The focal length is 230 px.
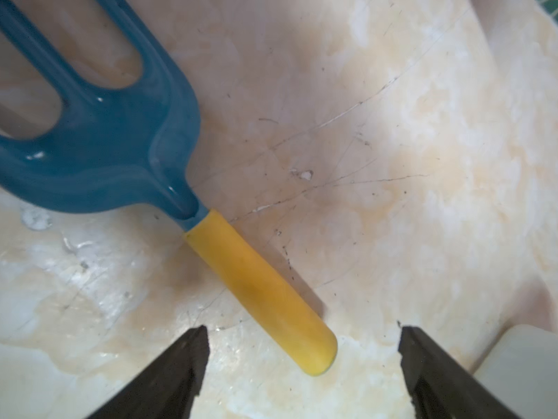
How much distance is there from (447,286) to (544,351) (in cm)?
10.8

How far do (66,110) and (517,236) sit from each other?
1.148 ft

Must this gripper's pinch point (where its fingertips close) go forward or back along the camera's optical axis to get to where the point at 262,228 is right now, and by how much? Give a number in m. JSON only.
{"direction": "forward", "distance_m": 0.037}

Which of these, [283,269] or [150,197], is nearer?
[150,197]

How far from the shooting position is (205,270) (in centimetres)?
12.5

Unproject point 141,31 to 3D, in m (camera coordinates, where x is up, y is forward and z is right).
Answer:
(0.070, 0.104, -0.057)

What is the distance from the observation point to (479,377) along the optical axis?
20.3 centimetres

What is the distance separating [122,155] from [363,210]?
5.16 inches

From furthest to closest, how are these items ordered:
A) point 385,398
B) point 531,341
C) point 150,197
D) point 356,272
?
point 531,341, point 385,398, point 356,272, point 150,197

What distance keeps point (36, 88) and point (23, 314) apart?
0.271ft

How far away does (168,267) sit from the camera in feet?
0.39

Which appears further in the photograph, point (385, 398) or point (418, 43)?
point (385, 398)

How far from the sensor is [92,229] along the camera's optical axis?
0.11 m

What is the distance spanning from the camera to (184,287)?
0.403 feet

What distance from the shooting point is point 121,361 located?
0.12m

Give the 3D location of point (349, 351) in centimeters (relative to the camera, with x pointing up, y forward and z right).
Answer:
(-9.3, 16.1, 5.0)

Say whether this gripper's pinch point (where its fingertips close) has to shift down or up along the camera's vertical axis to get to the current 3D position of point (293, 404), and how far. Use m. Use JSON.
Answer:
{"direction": "down", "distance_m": 0.067}

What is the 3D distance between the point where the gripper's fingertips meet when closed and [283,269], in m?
0.05

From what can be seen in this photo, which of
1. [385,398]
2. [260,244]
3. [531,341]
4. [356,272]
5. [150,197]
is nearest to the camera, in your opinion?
[150,197]

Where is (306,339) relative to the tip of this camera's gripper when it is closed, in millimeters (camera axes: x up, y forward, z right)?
(-13, 25, 5)

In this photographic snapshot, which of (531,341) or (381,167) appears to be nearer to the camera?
(381,167)

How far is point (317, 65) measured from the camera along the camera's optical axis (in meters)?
0.13

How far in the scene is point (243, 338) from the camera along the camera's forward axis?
13.5cm

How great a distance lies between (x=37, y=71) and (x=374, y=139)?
0.529 ft

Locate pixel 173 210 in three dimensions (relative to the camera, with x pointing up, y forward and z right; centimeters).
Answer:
(0.0, 10.6, -4.4)

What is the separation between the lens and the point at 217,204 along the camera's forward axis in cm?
12.3

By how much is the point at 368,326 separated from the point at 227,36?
187 millimetres
